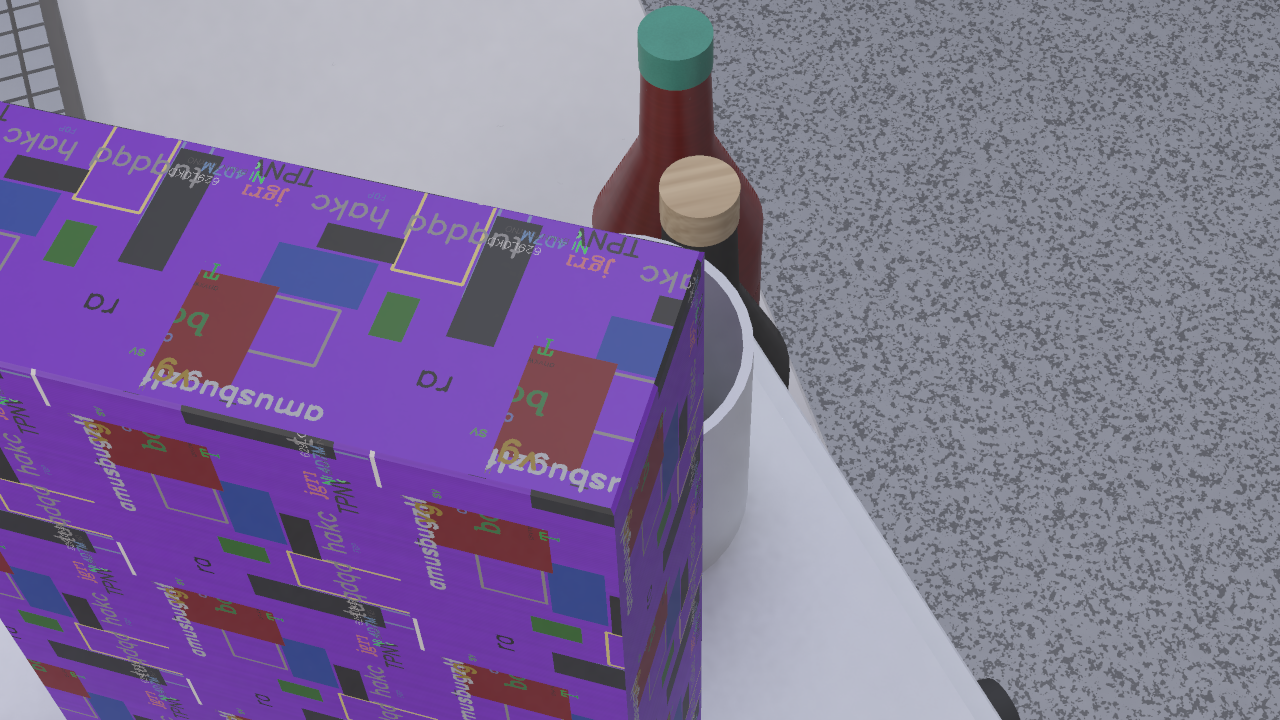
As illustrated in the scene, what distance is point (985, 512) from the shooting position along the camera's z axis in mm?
1736

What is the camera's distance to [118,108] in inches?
44.59

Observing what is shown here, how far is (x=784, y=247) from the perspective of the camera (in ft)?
6.293

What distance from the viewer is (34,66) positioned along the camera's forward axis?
1.131 m

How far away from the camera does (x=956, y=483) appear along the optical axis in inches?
69.07

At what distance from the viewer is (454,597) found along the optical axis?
0.370m

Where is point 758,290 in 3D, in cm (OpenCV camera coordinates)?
(5.4, -3.2, 86.2)

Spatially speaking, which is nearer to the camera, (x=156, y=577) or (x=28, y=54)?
(x=156, y=577)

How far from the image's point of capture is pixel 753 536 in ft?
1.886

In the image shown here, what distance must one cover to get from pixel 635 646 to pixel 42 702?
24.4cm

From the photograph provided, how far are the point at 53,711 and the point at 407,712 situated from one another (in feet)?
0.557

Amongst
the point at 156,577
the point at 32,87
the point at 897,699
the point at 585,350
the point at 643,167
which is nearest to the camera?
the point at 585,350

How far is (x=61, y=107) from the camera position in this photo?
3.645ft

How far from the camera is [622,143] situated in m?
1.107

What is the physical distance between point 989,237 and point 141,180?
1617 mm

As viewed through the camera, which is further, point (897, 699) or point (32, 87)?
point (32, 87)

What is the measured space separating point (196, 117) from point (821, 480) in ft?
2.150

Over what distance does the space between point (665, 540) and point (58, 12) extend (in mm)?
892

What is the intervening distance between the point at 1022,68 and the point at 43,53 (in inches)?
47.51

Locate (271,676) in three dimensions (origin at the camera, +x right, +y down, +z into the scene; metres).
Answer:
(-0.085, 0.073, 0.433)

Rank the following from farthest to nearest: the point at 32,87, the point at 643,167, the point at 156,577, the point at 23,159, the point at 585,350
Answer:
the point at 32,87 → the point at 643,167 → the point at 156,577 → the point at 23,159 → the point at 585,350

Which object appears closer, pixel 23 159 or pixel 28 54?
pixel 23 159

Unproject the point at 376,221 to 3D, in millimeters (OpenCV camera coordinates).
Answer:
(-51, -27, 362)
